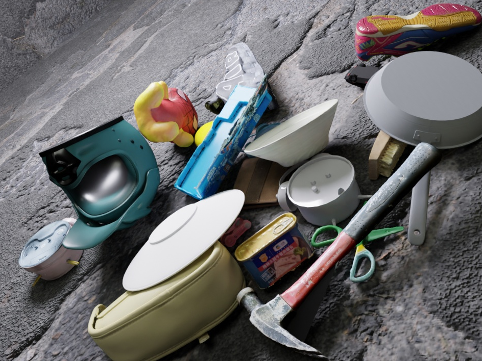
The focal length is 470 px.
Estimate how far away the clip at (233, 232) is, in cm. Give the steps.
Edges: (247, 219), (224, 245)
Real size ≈ 5.6 cm
Size in the image = √((247 − 224)² + (245 − 219)²) = 35 px
Depth = focal length × real size ÷ size in the image = 470 × 5.6 ÷ 35 = 75.2 cm
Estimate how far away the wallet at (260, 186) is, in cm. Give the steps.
Edges: (261, 158), (246, 208)
Real size ≈ 9.1 cm
Size in the image = √((261 − 246)² + (208 − 158)²) = 52 px
Depth = focal length × real size ÷ size in the image = 470 × 9.1 ÷ 52 = 82.2 cm
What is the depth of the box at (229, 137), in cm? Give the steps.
Edges: (265, 74), (190, 196)
Real size ≈ 26.6 cm
Size in the image = √((265 − 190)² + (196 − 74)²) = 143 px
Depth = focal length × real size ÷ size in the image = 470 × 26.6 ÷ 143 = 87.4 cm
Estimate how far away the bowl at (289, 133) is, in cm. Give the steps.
Edges: (243, 152), (337, 100)
Real size ≈ 17.9 cm
Size in the image = √((337 − 243)² + (152 − 100)²) = 107 px
Depth = focal length × real size ÷ size in the image = 470 × 17.9 ÷ 107 = 78.6 cm
